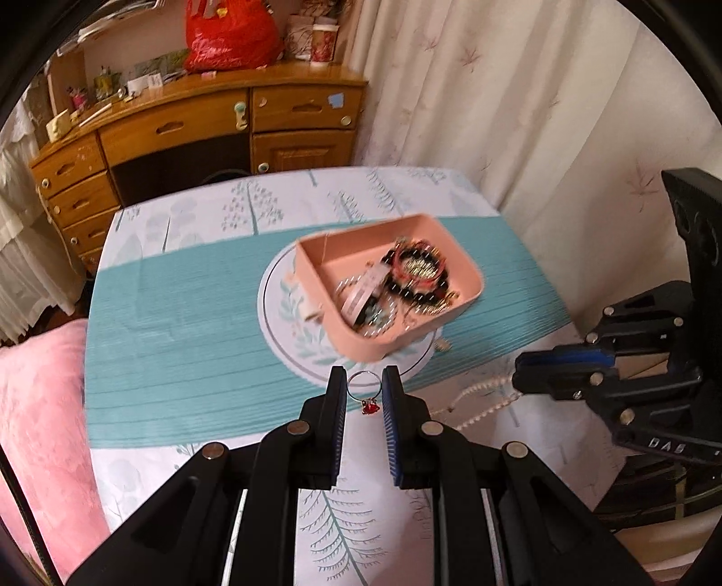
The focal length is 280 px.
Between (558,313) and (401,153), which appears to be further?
(401,153)

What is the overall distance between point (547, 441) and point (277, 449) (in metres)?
0.327

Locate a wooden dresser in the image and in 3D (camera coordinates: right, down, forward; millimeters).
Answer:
(180, 135), at (-517, -494, 562)

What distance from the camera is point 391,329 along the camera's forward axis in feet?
0.938

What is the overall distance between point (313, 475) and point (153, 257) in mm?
343

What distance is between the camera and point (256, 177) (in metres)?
0.381

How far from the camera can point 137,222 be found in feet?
0.978

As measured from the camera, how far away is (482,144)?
44.8cm

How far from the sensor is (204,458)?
0.198 feet

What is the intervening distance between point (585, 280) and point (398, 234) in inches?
11.89

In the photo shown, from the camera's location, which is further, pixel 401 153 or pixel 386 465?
pixel 401 153

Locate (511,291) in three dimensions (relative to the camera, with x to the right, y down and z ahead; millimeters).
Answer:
(217, -21, 355)

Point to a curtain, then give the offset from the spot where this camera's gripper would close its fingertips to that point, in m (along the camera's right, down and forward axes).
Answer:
(496, 112), offset (0.256, -0.395, 0.248)

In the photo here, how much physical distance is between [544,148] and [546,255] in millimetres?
191

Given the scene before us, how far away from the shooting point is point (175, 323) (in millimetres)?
244

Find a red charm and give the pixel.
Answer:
[367,397]

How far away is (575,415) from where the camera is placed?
268mm

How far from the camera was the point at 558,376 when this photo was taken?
113 mm

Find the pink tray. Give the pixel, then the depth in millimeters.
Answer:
[469,275], 306 millimeters

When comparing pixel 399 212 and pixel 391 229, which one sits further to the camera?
pixel 399 212

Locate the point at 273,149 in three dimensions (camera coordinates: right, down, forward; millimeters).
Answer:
(-270, -491, 744)
